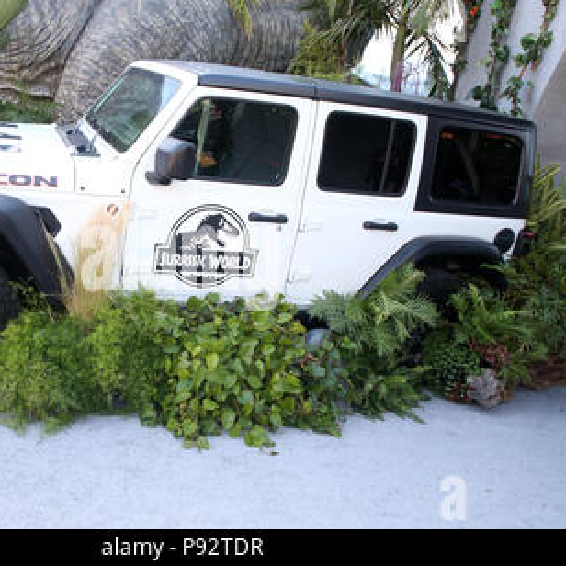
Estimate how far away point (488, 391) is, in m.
4.508
